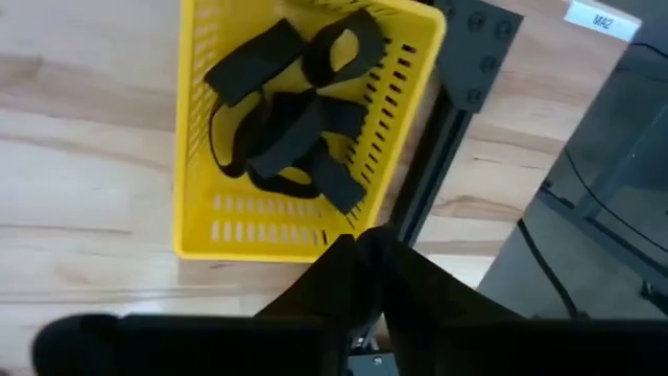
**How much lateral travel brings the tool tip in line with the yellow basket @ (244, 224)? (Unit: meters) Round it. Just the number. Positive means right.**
-0.07

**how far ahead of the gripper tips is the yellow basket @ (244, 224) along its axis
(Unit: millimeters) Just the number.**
102

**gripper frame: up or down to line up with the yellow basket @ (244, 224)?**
down

